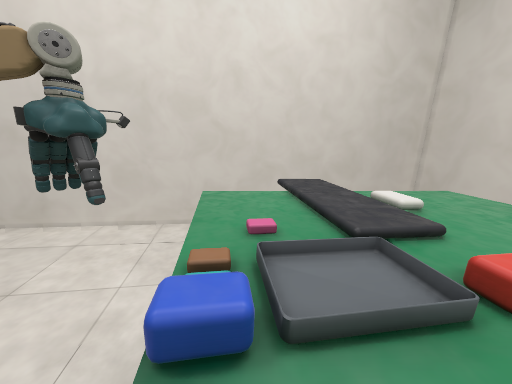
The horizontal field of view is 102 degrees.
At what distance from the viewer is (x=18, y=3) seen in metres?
1.700

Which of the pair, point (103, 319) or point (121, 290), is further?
point (121, 290)

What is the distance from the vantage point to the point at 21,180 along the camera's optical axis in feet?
6.554

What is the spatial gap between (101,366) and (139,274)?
634 millimetres

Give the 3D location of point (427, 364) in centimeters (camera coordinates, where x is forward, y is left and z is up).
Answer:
(17.7, -14.8, -14.9)

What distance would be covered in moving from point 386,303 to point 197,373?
215mm

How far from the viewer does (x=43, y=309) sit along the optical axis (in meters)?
1.127

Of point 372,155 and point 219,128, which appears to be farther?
point 372,155

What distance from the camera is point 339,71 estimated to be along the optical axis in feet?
7.395

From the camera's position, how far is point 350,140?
8.079 ft

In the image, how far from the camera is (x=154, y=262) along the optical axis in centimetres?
159.8

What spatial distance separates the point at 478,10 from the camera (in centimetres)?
207.4

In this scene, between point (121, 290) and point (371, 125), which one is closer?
point (121, 290)

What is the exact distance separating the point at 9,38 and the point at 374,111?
2846 millimetres

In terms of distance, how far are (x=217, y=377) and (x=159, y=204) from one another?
2.346 m

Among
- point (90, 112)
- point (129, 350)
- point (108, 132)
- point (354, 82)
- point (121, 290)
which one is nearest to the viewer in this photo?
point (90, 112)

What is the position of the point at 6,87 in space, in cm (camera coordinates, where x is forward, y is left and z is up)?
(181.4, 220.0, 92.1)

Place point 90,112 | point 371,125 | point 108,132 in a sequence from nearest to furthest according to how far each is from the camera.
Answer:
point 90,112 → point 108,132 → point 371,125

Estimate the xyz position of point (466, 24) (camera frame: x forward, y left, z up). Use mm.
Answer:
(2175, -2225, 1771)

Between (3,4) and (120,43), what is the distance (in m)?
0.875

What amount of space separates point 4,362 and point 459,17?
14.440 feet

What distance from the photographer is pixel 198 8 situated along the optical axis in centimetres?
191.1

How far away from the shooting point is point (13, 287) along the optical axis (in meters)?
1.280
